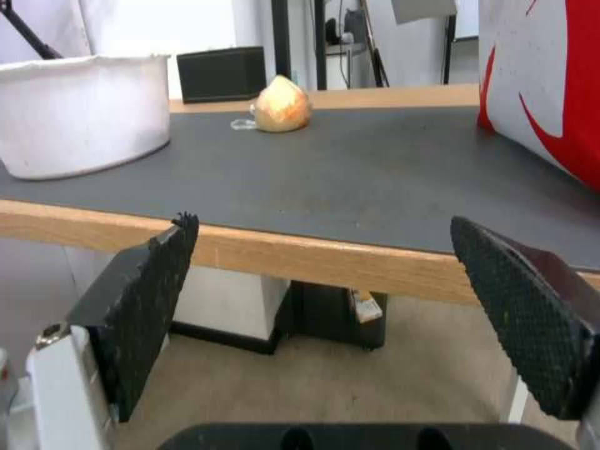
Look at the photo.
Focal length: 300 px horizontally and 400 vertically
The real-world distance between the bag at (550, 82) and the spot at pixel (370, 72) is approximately 2.94 meters.
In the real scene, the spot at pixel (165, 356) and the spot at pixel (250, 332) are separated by 0.38 meters, point to point.
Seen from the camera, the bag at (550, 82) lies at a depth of 0.21 meters.
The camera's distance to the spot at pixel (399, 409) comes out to 0.99 meters.
